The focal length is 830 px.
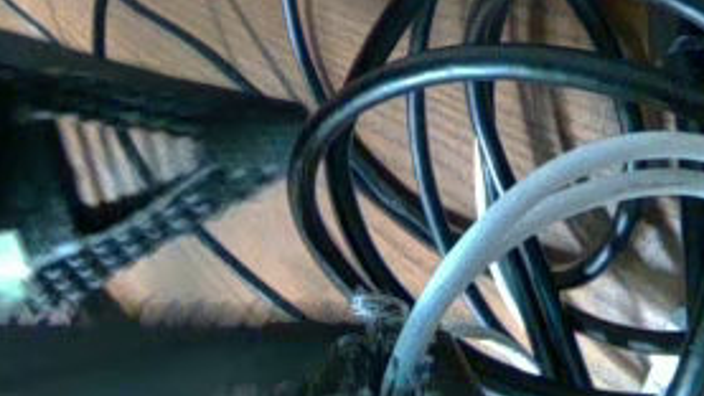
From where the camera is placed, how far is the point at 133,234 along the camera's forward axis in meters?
0.193

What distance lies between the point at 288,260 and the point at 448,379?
0.240 m

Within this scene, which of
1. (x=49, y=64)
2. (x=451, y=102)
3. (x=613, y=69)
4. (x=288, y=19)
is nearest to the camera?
(x=613, y=69)

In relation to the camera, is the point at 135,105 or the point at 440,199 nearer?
the point at 135,105

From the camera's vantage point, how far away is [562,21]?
16.4cm

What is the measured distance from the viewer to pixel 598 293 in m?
0.186

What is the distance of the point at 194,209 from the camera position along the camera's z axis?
0.194 m

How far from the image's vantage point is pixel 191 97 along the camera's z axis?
0.593 ft

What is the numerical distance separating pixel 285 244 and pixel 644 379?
162 mm

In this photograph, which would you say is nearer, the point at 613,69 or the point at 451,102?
the point at 613,69

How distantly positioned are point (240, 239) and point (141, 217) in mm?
161

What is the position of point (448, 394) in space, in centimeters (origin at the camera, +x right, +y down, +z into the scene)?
(0.9, 1.8, 7.9)

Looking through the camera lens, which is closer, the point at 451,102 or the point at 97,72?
the point at 97,72

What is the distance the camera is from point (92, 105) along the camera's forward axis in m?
0.174

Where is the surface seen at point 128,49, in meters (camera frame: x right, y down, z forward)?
(-0.105, -0.071, 0.387)

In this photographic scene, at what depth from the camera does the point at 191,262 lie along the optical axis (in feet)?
1.363

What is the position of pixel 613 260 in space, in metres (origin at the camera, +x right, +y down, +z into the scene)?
(0.055, 0.013, 0.174)

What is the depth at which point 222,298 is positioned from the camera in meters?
0.399

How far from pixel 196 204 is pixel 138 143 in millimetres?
21

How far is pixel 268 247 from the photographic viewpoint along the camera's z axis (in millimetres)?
331

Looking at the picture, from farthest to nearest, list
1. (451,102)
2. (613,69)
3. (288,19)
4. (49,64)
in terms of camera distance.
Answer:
(288,19), (451,102), (49,64), (613,69)

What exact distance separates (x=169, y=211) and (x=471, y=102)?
0.074 metres

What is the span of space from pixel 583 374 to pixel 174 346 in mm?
74
